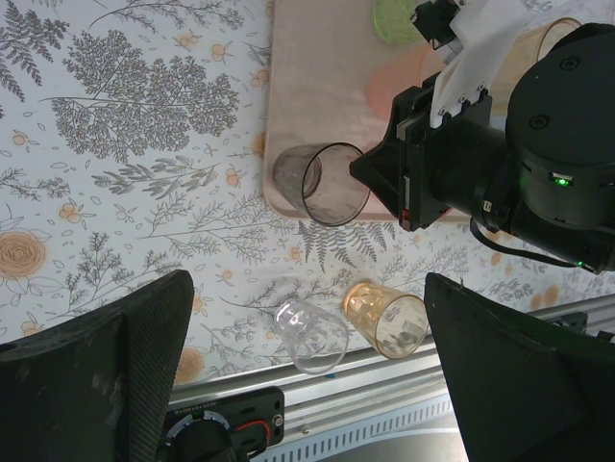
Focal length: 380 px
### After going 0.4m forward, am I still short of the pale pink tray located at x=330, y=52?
no

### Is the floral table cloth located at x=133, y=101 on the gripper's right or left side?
With respect to the fingers, the floral table cloth located at x=133, y=101 is located on the left.

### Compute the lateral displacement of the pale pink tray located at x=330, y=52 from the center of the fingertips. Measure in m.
To be in line with the pale pink tray located at x=330, y=52, the fingertips should slide 0.02m to the right.

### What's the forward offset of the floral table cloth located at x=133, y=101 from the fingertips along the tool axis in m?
In the gripper's forward direction, the gap from the tips to the floral table cloth located at x=133, y=101 measures 0.21m.

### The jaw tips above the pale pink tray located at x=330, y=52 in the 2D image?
No.

